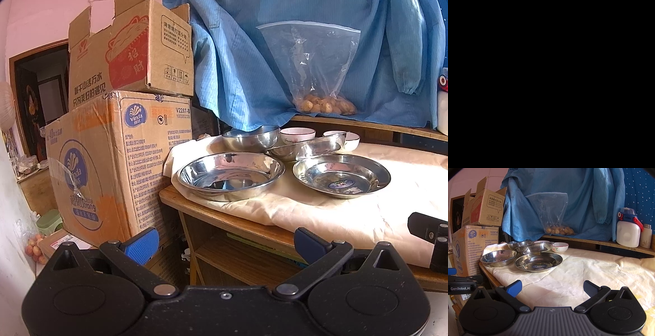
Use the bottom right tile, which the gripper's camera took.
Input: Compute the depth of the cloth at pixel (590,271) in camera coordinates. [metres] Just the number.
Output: 0.25
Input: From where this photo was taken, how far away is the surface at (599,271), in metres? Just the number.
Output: 0.25
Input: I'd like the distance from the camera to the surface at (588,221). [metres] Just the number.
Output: 0.45
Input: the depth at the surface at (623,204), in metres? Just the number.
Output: 0.29
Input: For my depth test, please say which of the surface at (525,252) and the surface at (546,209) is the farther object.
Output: surface at (546,209)
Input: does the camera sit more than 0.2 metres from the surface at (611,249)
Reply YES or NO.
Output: YES.
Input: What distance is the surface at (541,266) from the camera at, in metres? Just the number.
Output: 0.29
